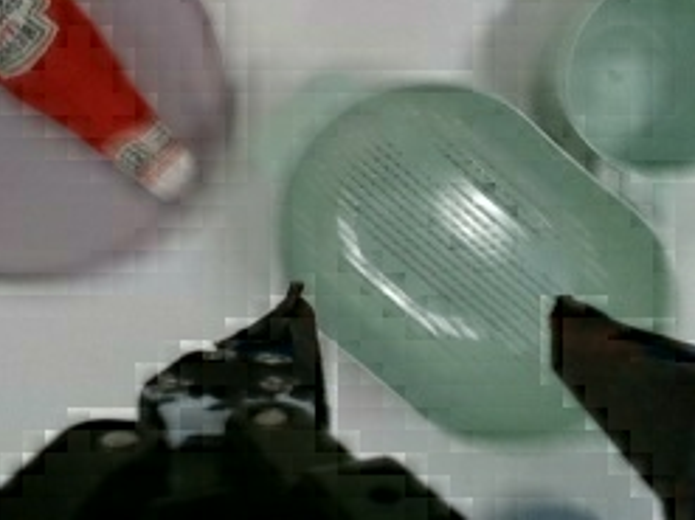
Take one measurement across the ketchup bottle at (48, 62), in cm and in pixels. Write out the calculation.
Actual span: about 6.2 cm
Endpoints: (18, 95), (89, 18)
Span in pixels = sqrt((89 - 18)^2 + (95 - 18)^2) = 105 px
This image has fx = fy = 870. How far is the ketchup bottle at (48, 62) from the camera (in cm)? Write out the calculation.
Distance = focal length * actual span / span in pixels = 870 * 6.2 / 105 = 51.4 cm
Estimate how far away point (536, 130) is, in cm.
53.8
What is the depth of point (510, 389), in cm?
54.1
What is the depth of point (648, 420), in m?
0.143
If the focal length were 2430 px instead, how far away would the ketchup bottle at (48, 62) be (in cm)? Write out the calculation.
Distance = focal length * actual span / span in pixels = 2430 * 6.2 / 105 = 143.5 cm
